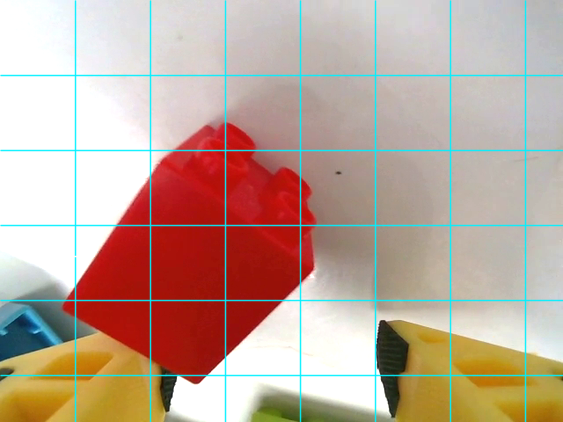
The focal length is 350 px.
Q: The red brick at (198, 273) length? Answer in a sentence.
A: The estimated length of the red brick at (198, 273) is 1.8 inches.
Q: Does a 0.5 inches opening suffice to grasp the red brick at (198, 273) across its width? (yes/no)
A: no
